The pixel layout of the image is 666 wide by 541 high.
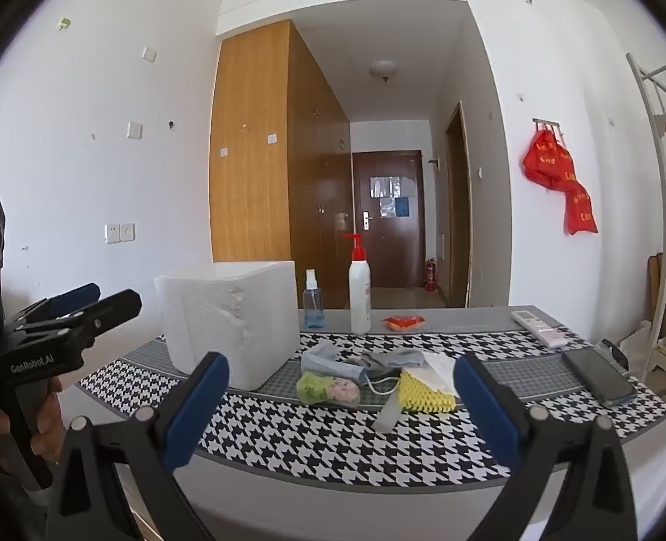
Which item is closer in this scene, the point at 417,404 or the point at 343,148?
the point at 417,404

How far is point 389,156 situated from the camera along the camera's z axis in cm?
376.2

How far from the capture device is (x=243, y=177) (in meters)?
1.624

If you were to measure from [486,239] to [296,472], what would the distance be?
1860 mm

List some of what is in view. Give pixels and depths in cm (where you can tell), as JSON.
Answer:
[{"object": "remote", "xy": [538, 327], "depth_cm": 42.1}, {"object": "phone", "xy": [600, 377]}, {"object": "face mask", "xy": [336, 365], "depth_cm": 34.3}, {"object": "yellow mesh sponge", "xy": [425, 397]}, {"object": "green packet", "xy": [327, 388], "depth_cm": 30.9}]

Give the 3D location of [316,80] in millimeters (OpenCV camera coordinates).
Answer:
(-163, -1713, 2053)

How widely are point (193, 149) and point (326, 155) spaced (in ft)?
4.411

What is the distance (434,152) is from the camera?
3.424 metres

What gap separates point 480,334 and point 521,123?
136.5cm

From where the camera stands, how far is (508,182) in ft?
3.989

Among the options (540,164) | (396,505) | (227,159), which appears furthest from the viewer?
(227,159)

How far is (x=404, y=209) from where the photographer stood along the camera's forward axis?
12.602 feet

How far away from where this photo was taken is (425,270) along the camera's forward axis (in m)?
3.913

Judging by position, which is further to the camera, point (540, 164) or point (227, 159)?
point (227, 159)

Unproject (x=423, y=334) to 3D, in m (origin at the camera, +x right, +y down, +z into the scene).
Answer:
(0.180, 0.127, 0.515)

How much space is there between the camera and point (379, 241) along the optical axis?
3994 mm

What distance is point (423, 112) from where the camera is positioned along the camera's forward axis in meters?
3.256

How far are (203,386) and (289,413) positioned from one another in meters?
0.258
